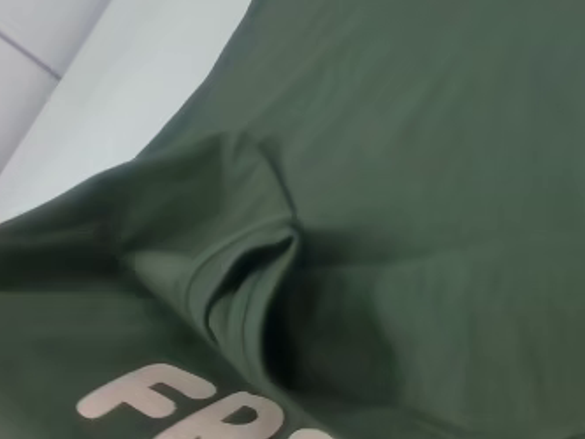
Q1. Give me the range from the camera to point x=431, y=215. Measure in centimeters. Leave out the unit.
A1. 41.6

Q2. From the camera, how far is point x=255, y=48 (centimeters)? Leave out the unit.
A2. 64.8

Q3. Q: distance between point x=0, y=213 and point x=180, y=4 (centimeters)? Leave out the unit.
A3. 23.4

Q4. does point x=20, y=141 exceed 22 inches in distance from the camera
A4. yes

